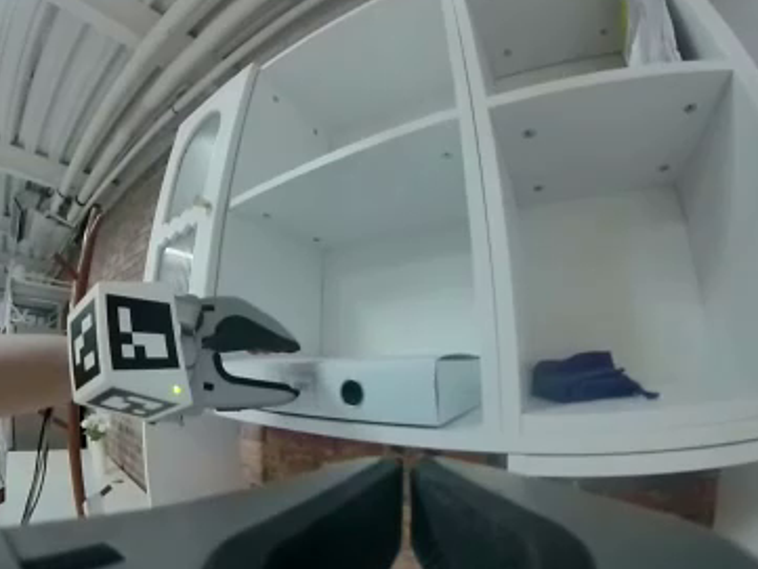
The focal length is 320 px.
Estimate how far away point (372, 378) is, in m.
0.29
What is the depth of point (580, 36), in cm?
41.9
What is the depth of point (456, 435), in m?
0.25
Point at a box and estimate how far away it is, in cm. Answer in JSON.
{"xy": [420, 391], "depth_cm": 26.5}
